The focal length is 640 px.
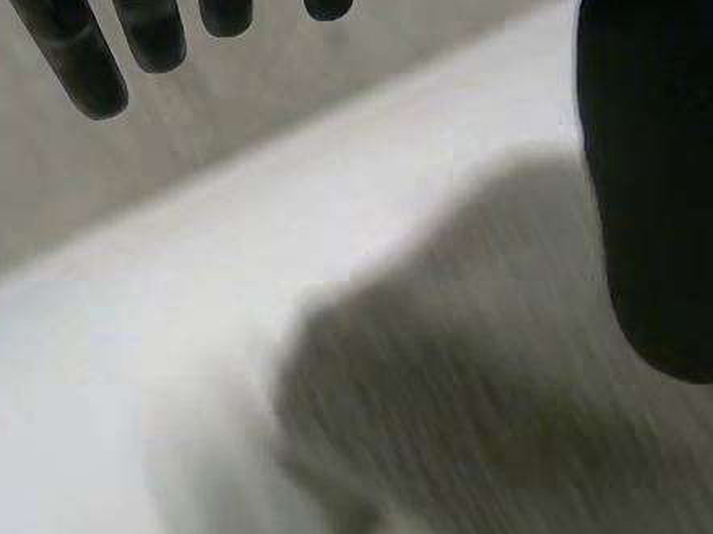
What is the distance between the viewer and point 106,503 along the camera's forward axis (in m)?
0.291

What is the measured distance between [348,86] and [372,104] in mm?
70

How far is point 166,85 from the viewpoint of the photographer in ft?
2.111

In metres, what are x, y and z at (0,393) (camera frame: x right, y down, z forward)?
(-0.233, 0.083, 0.413)

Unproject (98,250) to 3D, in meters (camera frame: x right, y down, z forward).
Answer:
(-0.237, -0.015, 0.580)

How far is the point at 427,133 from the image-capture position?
0.538 m

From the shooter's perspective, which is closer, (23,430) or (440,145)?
(23,430)

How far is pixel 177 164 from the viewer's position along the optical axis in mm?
669

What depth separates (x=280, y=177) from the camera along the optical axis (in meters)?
0.576

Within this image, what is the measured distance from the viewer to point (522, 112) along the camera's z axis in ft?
1.687

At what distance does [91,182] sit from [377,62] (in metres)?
0.349

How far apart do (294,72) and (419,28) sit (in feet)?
0.562

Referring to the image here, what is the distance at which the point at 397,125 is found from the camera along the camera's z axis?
23.13 inches

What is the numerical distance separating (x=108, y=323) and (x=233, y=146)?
1.001 ft

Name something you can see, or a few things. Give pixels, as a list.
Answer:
- towel [593,468]

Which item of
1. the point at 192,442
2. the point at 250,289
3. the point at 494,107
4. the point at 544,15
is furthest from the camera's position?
the point at 544,15

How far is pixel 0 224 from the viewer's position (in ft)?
1.984

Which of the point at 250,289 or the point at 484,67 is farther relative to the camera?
the point at 484,67
